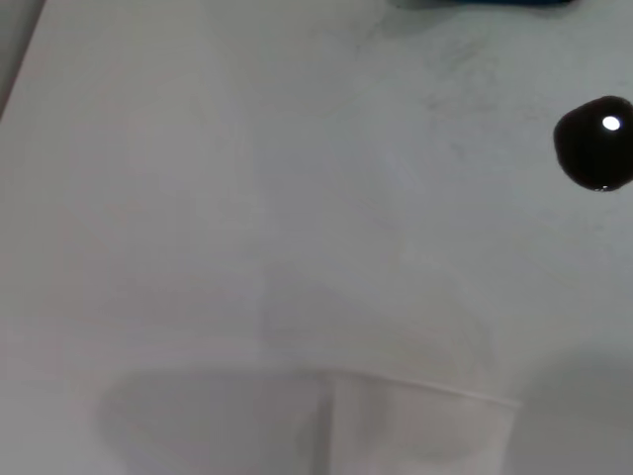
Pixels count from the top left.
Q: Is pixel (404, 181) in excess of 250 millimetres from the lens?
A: yes
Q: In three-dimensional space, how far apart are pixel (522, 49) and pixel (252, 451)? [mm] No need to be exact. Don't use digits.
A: two hundred seventy-two millimetres
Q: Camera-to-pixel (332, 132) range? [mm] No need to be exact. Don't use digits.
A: three hundred fifty-four millimetres
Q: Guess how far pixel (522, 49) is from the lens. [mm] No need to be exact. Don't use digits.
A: three hundred fifty-eight millimetres
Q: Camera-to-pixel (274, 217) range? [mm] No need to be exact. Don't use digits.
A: three hundred thirty-nine millimetres
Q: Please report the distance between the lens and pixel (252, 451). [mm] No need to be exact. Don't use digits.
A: two hundred ninety-eight millimetres
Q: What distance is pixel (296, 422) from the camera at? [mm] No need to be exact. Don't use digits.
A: three hundred millimetres
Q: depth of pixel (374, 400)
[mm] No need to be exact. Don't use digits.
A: two hundred ninety-nine millimetres
